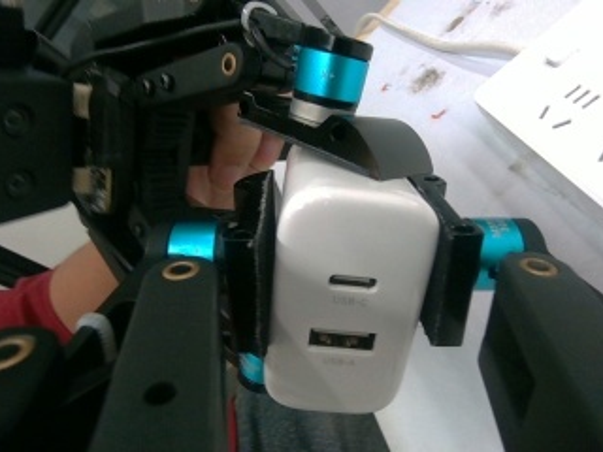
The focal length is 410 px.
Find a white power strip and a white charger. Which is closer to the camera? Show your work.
White power strip: pixel (596, 96), depth ~ 18.1 cm
White charger: pixel (357, 232), depth ~ 7.9 cm
Compare the depths: 7.9 < 18.1
Closer: white charger
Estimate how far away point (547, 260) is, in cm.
7.6
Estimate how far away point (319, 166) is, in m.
0.095
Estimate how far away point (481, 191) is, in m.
0.238
